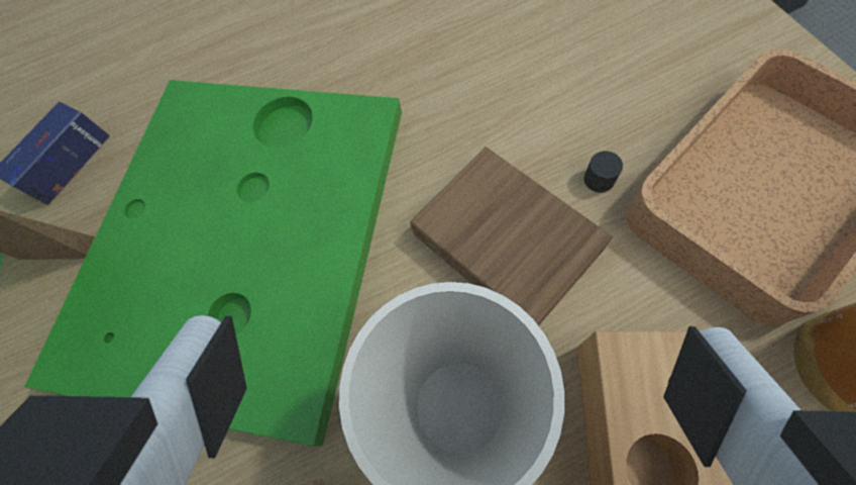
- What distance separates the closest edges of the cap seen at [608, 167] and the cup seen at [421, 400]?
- 116 millimetres
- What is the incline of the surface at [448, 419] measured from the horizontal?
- 0°
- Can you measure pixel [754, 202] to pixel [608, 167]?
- 81 millimetres
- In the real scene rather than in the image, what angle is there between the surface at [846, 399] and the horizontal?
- 89°
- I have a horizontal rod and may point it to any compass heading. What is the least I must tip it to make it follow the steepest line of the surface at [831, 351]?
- 90°
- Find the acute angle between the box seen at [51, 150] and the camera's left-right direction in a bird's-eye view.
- 61°
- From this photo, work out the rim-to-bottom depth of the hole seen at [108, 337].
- 4 millimetres
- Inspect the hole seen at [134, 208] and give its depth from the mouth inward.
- 3 millimetres
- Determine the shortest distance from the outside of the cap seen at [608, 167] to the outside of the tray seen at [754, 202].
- 13 millimetres
